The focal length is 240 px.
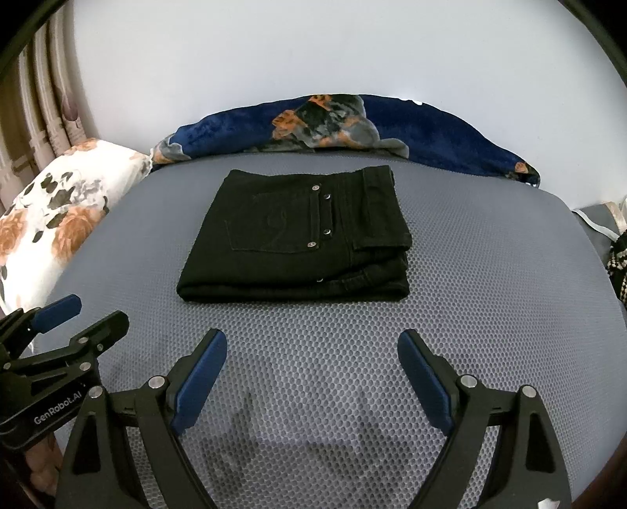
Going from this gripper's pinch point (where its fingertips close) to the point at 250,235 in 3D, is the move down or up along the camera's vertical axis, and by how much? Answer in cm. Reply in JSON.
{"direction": "up", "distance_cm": 7.3}

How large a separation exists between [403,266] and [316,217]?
0.115 meters

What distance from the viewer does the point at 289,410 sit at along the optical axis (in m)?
0.181

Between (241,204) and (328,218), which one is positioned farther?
(241,204)

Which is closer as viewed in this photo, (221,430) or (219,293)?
(221,430)

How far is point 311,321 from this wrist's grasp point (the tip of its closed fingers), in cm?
10.7

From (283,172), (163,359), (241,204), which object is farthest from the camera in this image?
(283,172)

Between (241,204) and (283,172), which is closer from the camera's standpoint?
(241,204)

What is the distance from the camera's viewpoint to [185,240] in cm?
33.1

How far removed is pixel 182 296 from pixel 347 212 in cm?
21.4

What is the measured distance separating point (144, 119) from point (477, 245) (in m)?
0.951

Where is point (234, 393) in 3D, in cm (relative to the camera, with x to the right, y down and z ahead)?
(-7.0, 11.6, 19.1)

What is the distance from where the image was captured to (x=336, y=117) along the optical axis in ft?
1.392

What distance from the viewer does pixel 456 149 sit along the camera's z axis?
39.1cm

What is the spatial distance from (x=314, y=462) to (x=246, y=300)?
0.176m

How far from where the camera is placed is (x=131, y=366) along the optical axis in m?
0.206

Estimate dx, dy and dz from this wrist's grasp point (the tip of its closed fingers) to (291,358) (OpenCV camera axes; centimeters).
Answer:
(-2.0, 4.9, 8.2)

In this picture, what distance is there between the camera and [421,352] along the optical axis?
88 mm

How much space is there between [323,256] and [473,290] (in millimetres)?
180

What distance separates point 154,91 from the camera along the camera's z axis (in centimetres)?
47.8

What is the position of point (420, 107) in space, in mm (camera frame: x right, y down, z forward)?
(228, -333, 392)

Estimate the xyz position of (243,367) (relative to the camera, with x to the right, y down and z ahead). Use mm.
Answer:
(-64, 96, 208)

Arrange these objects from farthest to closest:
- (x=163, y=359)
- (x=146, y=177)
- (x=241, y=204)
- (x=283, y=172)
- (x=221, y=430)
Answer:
(x=146, y=177) > (x=283, y=172) > (x=241, y=204) > (x=163, y=359) > (x=221, y=430)

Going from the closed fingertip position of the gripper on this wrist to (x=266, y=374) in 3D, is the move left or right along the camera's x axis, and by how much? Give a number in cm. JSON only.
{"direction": "left", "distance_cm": 4.3}

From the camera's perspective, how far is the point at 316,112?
42.7 cm

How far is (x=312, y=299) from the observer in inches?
9.61

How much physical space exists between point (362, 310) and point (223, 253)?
16.4 centimetres
